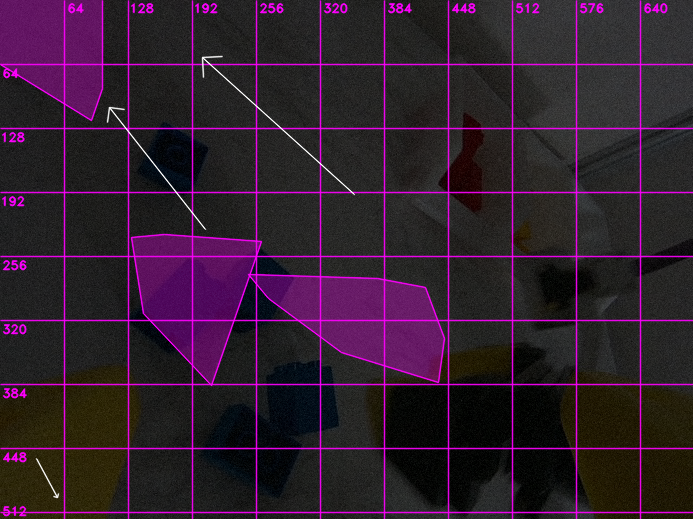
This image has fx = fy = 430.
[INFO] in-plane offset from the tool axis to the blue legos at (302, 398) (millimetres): left 29 / down 129
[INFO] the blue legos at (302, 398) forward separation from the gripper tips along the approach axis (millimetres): 113
